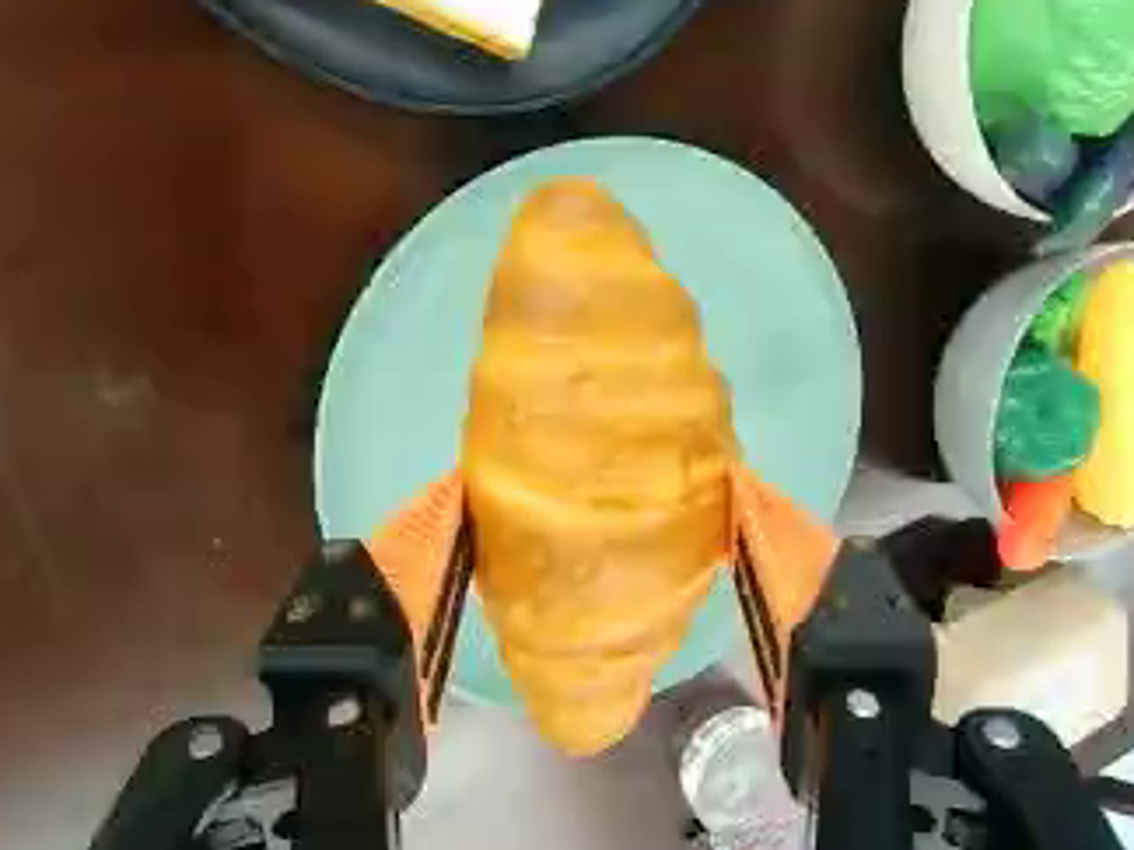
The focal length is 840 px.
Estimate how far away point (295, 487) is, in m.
0.335
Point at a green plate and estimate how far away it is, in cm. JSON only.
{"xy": [757, 274], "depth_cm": 39.1}
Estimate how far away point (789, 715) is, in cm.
13.8
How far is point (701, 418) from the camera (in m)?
0.173
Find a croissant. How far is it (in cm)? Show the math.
Pixel: (603, 445)
Endpoints: (598, 187), (598, 750)
Span in the image = 750 − 187 = 563 px
Actual span ≈ 12.2 cm
Distance = focal length × actual span ÷ span in the image = 840 × 12.2 ÷ 563 = 18.2 cm
